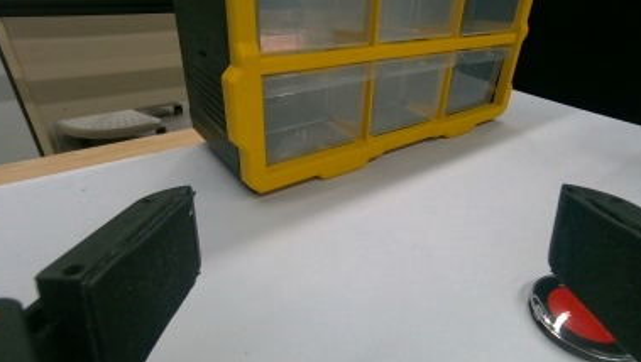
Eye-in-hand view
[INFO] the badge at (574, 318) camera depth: 214 millimeters
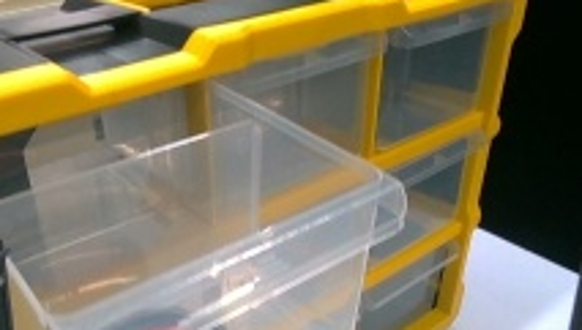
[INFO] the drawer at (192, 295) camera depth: 149 millimeters
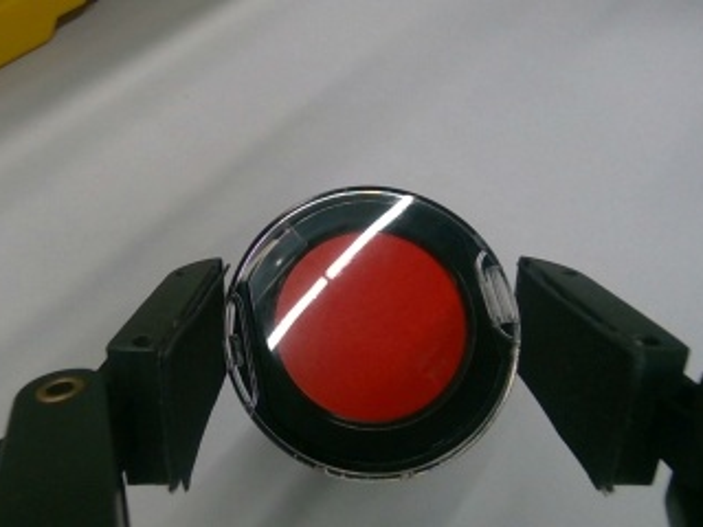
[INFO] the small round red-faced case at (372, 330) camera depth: 85 millimeters
